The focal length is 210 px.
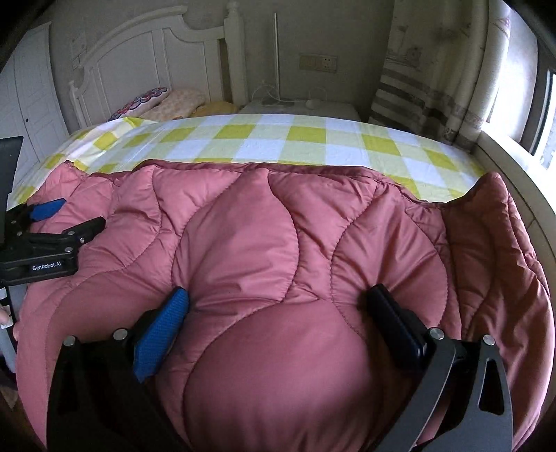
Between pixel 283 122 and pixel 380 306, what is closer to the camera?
pixel 380 306

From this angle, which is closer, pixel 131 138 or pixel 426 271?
pixel 426 271

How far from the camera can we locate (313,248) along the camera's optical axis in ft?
0.361

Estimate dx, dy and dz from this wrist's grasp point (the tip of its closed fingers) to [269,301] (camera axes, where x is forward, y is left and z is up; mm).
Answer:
(-33, 6, 4)

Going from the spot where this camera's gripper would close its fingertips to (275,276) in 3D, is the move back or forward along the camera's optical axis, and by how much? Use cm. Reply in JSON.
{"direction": "back", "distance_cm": 2.7}

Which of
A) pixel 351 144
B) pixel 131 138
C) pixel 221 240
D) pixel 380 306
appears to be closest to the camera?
pixel 380 306

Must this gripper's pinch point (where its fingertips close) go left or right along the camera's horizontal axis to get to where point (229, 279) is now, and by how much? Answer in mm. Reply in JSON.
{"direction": "left", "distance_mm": 26}

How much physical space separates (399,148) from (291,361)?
33.2 cm

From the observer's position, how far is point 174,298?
9.4 centimetres

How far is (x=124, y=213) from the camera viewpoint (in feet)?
0.452

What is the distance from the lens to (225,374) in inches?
2.77

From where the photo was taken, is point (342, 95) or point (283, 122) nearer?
point (283, 122)

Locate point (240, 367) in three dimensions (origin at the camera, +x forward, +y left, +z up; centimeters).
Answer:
(7.3, 1.6, -5.5)

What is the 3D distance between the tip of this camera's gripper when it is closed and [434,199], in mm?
215

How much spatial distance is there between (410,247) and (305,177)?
0.080 metres

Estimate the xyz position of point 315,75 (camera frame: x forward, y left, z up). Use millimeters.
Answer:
(803, -163, 728)

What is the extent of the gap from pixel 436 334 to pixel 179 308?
119 millimetres

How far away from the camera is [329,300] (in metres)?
0.101

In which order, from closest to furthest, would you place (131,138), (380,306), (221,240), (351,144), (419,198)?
1. (380,306)
2. (221,240)
3. (419,198)
4. (351,144)
5. (131,138)

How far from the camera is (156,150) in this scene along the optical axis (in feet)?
0.998

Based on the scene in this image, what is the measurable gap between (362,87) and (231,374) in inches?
43.92

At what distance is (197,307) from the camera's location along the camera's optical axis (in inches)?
3.91

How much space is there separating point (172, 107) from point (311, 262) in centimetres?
101.6

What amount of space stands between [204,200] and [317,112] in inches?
31.73

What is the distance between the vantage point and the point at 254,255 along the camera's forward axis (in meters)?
0.107

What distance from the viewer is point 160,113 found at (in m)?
0.721

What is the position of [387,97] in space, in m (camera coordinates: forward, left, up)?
(0.590, -0.386, 0.480)
